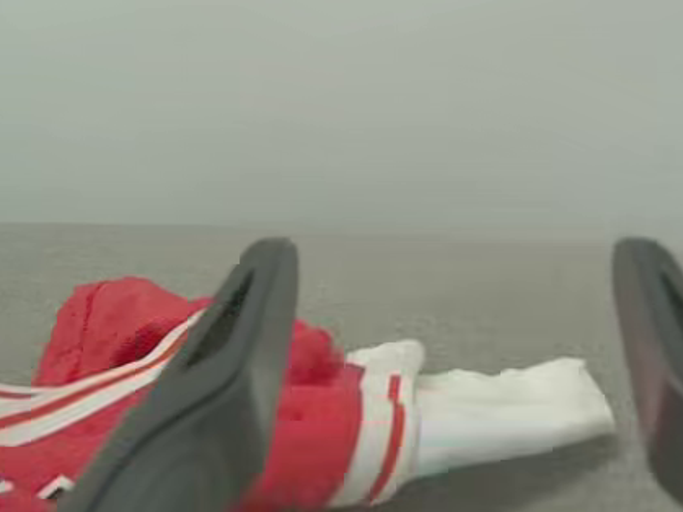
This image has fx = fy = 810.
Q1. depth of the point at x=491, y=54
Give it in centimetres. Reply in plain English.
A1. Maybe 56.5 centimetres.

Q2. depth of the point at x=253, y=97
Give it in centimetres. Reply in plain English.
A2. Maybe 63.4 centimetres.

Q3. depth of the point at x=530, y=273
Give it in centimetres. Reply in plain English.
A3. Maybe 39.8 centimetres.

